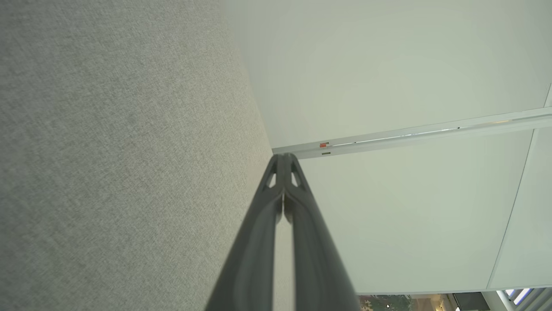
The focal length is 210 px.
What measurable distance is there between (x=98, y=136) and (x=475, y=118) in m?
0.995

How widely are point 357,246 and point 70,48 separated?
1.265 meters

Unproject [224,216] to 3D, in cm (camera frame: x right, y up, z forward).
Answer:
(-6.5, -8.7, 26.9)

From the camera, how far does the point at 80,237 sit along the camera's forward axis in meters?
0.129

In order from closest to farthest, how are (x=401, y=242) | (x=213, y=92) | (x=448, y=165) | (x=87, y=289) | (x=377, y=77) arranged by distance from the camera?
(x=87, y=289)
(x=213, y=92)
(x=377, y=77)
(x=448, y=165)
(x=401, y=242)

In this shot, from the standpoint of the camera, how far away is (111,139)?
151 mm

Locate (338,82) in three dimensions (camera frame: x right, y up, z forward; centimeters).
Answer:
(21.4, 22.5, 71.5)

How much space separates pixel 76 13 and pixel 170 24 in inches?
3.99

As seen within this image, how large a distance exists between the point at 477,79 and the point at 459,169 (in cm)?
35.4

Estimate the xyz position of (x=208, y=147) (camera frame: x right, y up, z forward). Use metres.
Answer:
(-0.082, 0.002, 0.257)

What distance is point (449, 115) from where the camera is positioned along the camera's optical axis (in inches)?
28.10

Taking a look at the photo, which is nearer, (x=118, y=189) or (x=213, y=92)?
(x=118, y=189)

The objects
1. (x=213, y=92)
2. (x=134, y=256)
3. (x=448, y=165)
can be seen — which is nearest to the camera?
(x=134, y=256)

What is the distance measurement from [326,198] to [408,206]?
0.364m

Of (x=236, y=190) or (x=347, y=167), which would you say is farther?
(x=347, y=167)

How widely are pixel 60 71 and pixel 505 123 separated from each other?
110.2 centimetres

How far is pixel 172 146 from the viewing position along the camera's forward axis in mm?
204

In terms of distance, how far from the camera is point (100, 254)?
138 millimetres

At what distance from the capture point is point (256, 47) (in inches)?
27.49

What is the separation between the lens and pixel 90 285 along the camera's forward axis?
13.2 cm

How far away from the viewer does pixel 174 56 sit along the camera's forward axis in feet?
0.733

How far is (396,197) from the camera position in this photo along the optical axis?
916 millimetres

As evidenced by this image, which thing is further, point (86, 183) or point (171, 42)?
point (171, 42)
